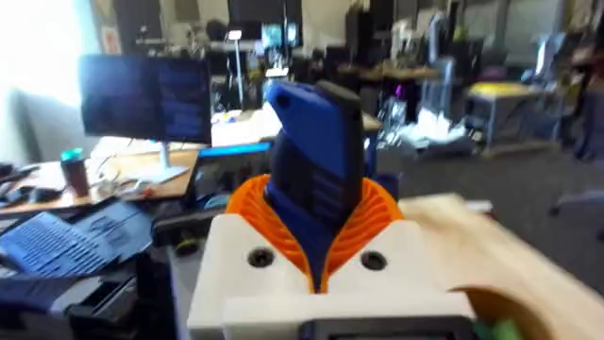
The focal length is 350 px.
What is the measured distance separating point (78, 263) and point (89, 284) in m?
0.423

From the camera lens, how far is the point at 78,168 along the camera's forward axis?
1258 millimetres

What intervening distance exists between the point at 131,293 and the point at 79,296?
0.052m

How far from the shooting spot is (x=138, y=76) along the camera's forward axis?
128.2 cm

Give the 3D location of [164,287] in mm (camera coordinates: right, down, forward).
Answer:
(-125, 108, 304)

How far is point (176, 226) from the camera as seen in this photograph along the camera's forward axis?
0.883 feet

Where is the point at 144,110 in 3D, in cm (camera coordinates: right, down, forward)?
(-61.6, -20.7, 131.9)

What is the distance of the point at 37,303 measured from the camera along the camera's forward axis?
1.063 ft

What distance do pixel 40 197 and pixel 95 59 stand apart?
0.535 m

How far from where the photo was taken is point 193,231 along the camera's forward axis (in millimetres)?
278

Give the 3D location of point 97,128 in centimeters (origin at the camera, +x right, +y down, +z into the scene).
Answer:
(-82.0, -14.3, 135.6)

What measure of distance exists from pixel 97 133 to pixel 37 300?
3.963 feet

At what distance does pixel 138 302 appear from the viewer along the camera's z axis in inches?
12.37

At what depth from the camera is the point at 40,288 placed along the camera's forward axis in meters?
0.344

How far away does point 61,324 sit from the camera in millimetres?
315

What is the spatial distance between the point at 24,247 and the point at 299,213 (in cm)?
81.4

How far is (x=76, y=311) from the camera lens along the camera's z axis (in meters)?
0.311

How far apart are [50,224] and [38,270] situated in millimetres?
131
